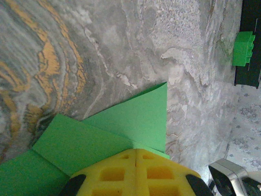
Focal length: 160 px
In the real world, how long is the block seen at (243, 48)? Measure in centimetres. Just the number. 5.6
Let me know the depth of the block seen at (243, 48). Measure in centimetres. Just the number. 25.7
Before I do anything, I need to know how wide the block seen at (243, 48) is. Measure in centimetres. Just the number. 2.8
